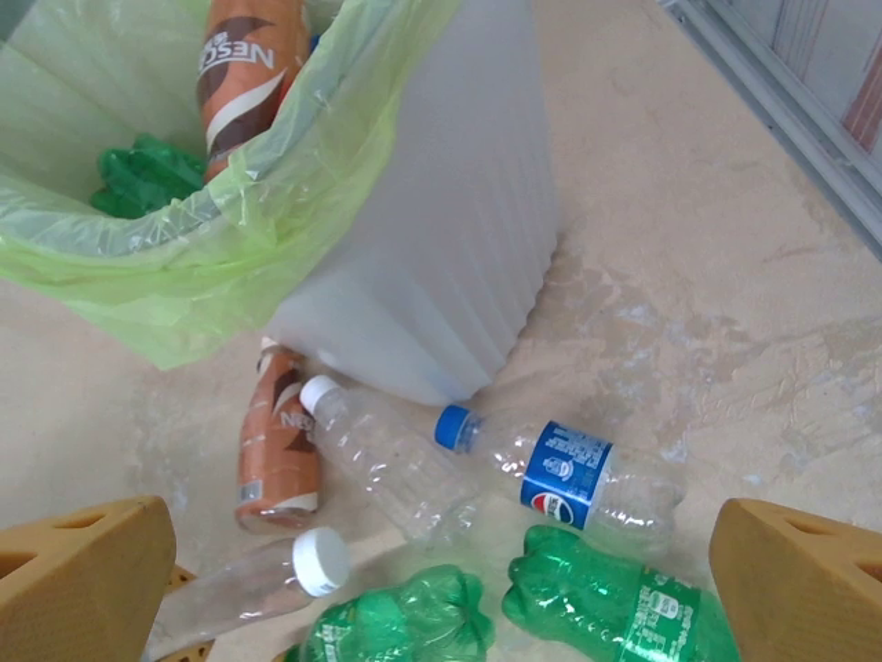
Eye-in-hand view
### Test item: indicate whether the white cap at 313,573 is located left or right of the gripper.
left

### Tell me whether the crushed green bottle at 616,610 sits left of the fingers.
no

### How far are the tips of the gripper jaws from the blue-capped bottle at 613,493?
0.248 m

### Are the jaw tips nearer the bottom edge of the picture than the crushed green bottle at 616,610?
no

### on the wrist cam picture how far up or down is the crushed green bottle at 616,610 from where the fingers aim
down 0.190 m

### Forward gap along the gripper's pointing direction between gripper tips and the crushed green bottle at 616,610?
0.121 m

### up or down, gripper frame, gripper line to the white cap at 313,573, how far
down 0.202 m

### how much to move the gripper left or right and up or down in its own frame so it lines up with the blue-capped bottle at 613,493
right 0.099 m, down 0.153 m

